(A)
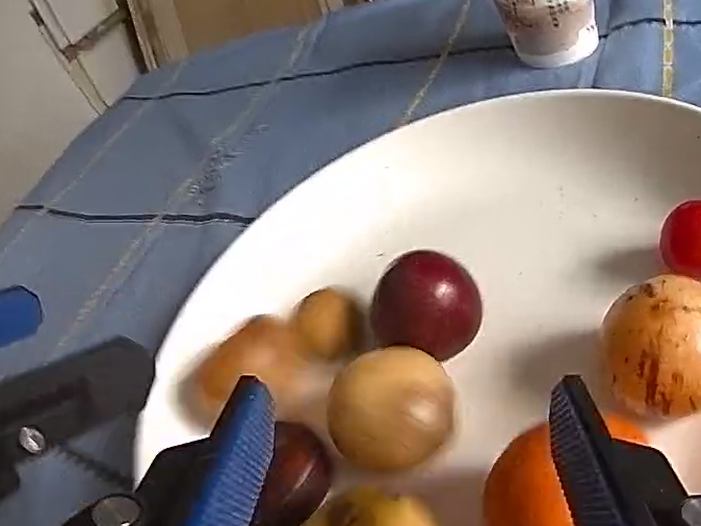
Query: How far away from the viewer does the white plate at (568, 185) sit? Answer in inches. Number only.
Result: 10.8
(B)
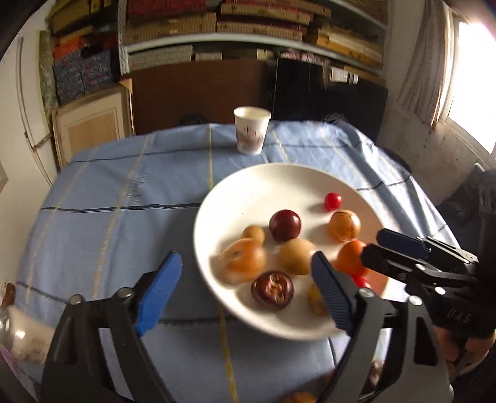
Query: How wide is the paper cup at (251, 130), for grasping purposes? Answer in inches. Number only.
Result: 2.4
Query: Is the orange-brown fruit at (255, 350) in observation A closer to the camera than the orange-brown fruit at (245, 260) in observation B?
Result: No.
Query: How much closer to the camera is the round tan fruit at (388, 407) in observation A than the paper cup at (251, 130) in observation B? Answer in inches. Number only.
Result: 6.1
